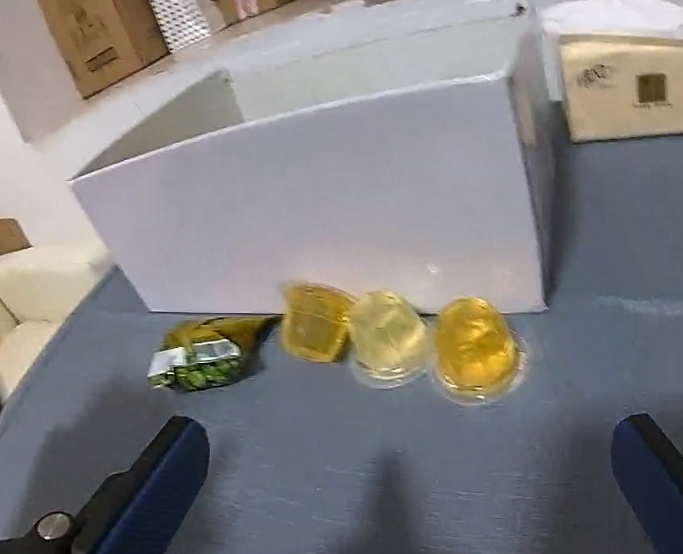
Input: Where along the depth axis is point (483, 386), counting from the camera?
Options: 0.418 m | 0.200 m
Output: 0.200 m
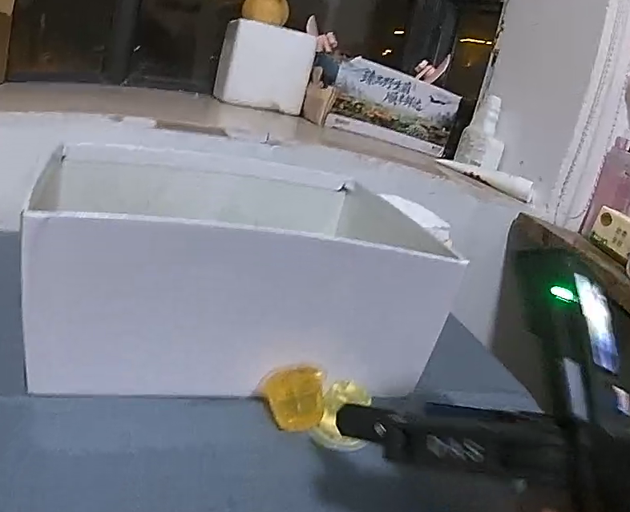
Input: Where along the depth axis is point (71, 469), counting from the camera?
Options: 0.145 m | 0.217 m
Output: 0.217 m
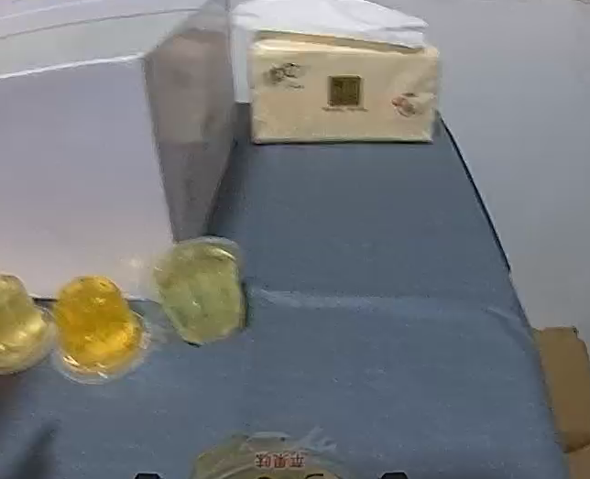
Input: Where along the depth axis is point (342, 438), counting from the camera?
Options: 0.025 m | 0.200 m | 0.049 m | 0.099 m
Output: 0.200 m
